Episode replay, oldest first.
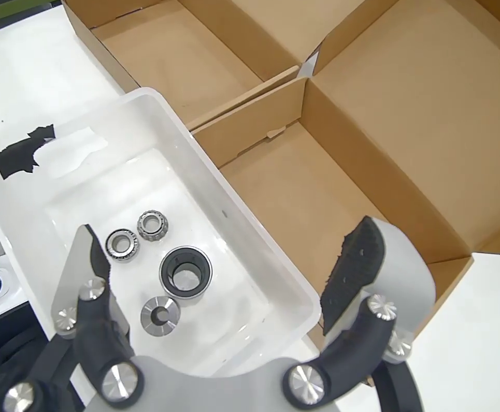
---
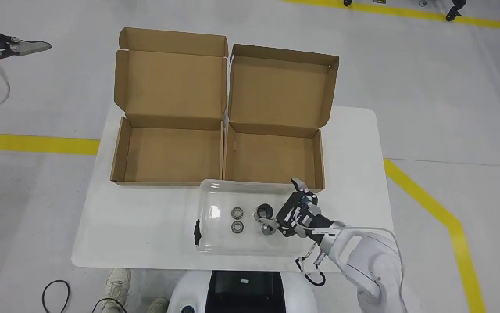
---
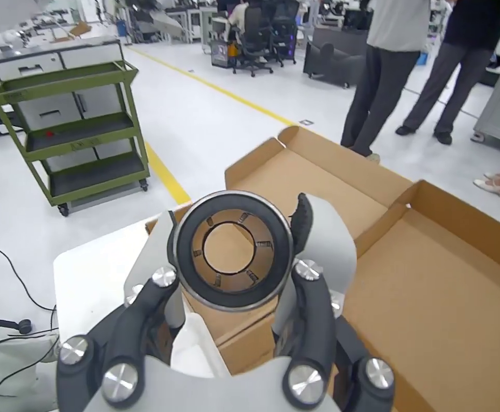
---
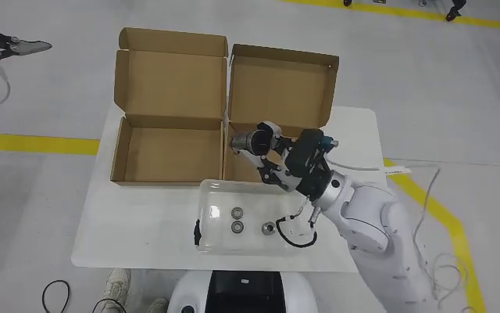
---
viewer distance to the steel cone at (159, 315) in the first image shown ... 24.0 centimetres
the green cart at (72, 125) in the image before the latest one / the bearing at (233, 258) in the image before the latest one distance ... 152.6 centimetres
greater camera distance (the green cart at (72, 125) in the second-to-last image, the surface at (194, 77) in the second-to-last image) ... The surface at (194, 77) in the second-to-last image
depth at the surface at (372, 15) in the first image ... 31.5 centimetres
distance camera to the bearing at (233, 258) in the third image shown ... 56.6 centimetres
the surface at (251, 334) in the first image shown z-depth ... 28.7 centimetres
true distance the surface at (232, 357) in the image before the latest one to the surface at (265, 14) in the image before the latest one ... 458.9 centimetres
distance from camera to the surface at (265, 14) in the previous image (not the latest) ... 372.2 centimetres
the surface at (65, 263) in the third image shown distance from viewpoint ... 53.9 centimetres
